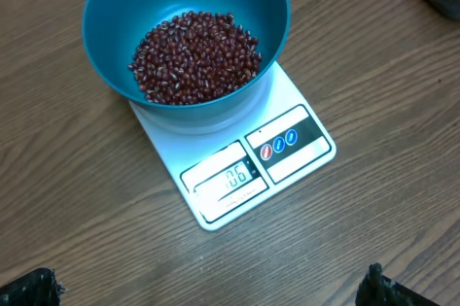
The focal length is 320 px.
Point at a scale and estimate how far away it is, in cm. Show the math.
Position in the image: (235, 155)
Edges: (168, 170), (300, 92)
Apparent size = √((300 - 168)² + (170 - 92)²) = 153 px
True size ≈ 15.3 cm
Distance = focal length · true size / apparent size = 320 · 15.3 / 153 = 32.0 cm
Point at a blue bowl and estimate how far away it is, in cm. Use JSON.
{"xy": [119, 19], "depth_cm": 29.3}
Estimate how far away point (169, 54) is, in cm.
30.6
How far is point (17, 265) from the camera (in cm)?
31.4
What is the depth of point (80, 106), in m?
0.357
